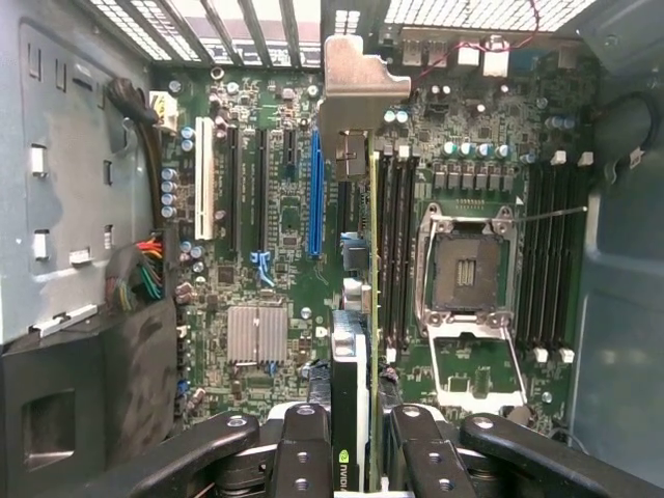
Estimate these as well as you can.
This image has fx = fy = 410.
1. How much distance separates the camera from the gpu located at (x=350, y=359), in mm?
Roughly 126 millimeters from the viewpoint.
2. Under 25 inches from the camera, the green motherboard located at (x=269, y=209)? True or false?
true
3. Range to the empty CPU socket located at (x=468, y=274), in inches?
Estimated at 12.3 inches.
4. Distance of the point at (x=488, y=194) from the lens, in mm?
It's 308 millimeters away.
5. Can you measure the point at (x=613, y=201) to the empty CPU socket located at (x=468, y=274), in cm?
Roughly 11.3 centimeters.
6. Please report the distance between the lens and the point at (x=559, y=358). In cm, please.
30.5 centimeters, roughly.
